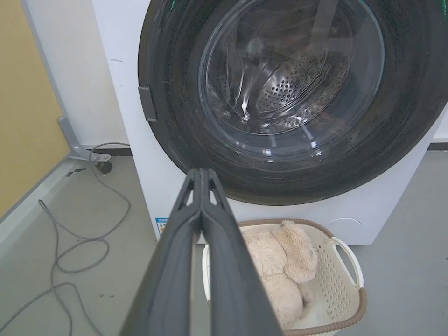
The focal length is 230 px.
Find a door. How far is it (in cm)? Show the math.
Pixel: (413, 121)
Edges: (141, 102), (446, 102)
Size in pixels = 446 - 141 = 305 px
True size ≈ 48.7 cm
Distance = focal length * true size / size in pixels = 230 * 48.7 / 305 = 36.7 cm
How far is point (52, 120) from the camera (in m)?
0.978
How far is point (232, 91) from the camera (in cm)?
44.6
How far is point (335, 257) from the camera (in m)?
0.496
